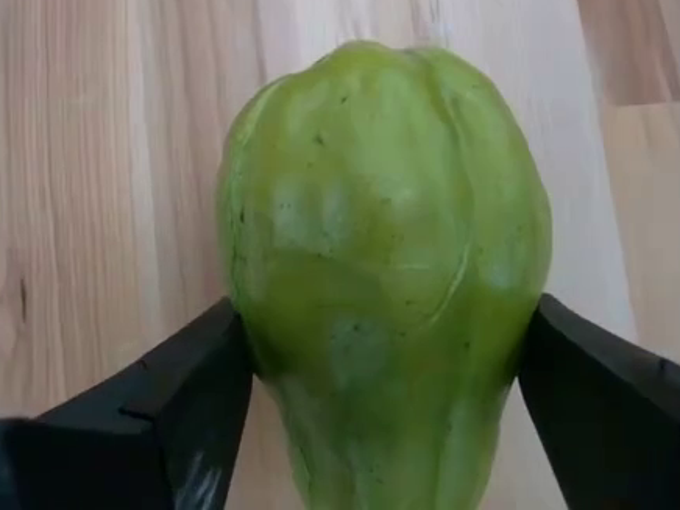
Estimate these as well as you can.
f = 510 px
To point right at the green vegetable, I need to shift 0.003 metres left and 0.025 metres up.
